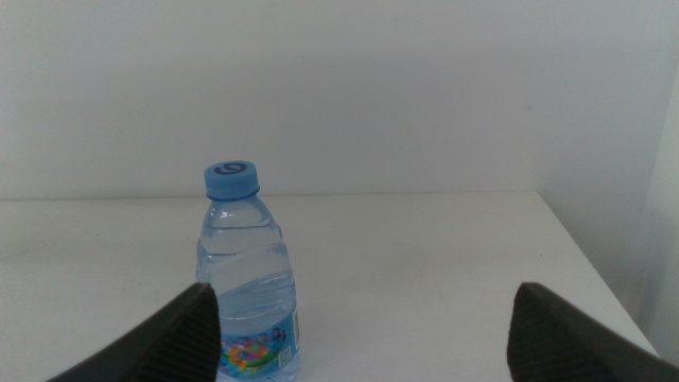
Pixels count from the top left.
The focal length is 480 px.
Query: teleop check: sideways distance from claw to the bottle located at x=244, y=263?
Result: left by 6.7 cm
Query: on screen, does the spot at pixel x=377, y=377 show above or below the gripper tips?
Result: below
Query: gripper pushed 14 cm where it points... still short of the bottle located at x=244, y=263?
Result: yes
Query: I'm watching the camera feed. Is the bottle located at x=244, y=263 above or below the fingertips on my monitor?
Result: above
